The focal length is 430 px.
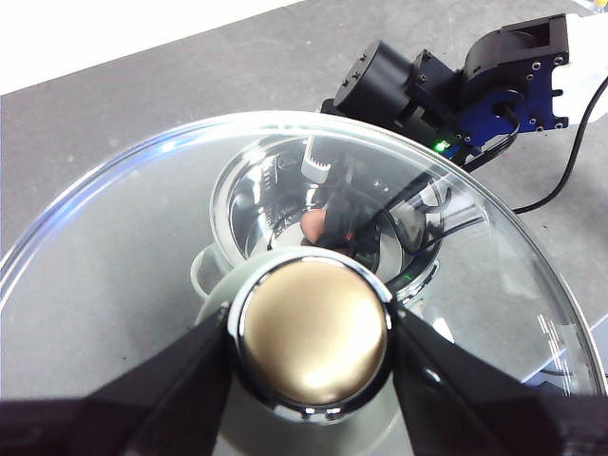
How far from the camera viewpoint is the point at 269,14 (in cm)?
87.1

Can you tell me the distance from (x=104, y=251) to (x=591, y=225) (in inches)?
25.89

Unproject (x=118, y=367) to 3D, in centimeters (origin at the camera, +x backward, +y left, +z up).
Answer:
(-46.8, 20.8, -15.0)

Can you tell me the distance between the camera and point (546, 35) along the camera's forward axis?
0.30 m

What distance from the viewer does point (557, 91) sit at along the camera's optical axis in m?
0.30

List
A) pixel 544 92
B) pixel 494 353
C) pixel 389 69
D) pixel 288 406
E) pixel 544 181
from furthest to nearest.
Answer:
1. pixel 544 181
2. pixel 494 353
3. pixel 389 69
4. pixel 544 92
5. pixel 288 406

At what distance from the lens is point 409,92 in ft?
1.09

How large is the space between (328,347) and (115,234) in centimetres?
51.4

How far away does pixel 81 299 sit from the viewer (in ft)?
1.68

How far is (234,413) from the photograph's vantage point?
0.389 feet

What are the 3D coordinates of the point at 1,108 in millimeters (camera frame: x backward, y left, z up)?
(-698, 501, 194)

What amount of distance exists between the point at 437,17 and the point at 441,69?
0.65 metres

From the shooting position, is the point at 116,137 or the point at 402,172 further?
the point at 116,137

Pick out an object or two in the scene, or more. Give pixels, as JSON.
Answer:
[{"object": "black cable", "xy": [571, 161]}, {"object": "glass lid", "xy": [123, 256]}, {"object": "egg", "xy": [314, 224]}]

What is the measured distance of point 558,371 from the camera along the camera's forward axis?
0.559ft

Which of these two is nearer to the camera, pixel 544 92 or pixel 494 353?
pixel 544 92

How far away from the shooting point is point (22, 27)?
0.64 m

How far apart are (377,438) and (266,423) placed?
0.109ft
